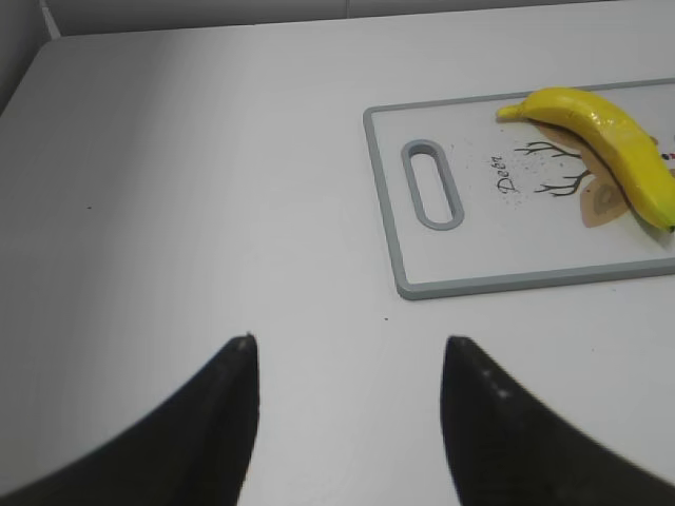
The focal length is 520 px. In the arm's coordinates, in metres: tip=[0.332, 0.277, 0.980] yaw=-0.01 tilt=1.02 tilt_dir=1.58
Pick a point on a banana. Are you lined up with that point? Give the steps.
Banana: at (584, 113)
Going straight down, the gripper lands: below the image
Offset right in the image: about 0.208 m
Offset up in the image: about 0.329 m
Image right, in the arm's axes = (cos(yaw), sin(yaw)) = (cos(-0.01), sin(-0.01)) = (1.000, -0.010)
Image up, in the arm's axes = (-sin(yaw), cos(yaw)) = (0.010, 1.000)
Move = offset right * image right + offset up * image up = 0.208 * (1.000, -0.010) + 0.329 * (0.010, 1.000) = (0.211, 0.327) m
Goal = tip + move = (0.332, 0.277) + (0.211, 0.327) = (0.543, 0.604) m
Length of the move = sqrt(0.211^2 + 0.327^2) = 0.389 m
Lined up (within 0.02 m)? 0.389 >= 0.02, so no
